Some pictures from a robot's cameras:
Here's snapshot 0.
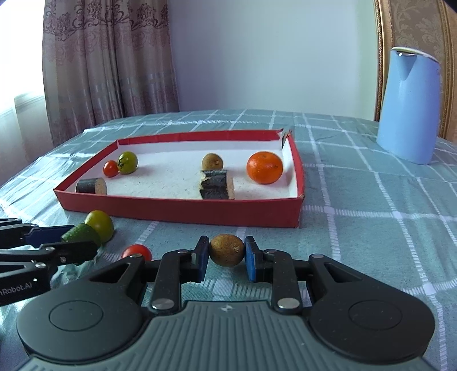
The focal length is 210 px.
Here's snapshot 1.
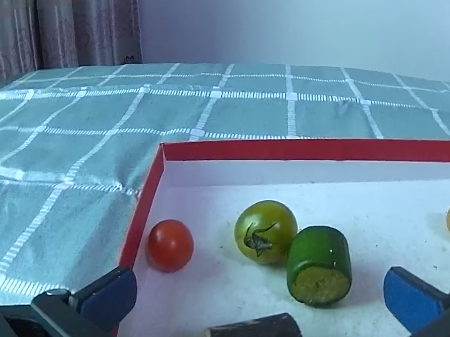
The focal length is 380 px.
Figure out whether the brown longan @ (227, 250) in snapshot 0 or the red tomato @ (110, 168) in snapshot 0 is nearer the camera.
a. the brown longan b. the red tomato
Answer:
a. the brown longan
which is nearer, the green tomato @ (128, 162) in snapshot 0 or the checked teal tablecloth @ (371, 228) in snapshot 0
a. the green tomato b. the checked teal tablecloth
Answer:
b. the checked teal tablecloth
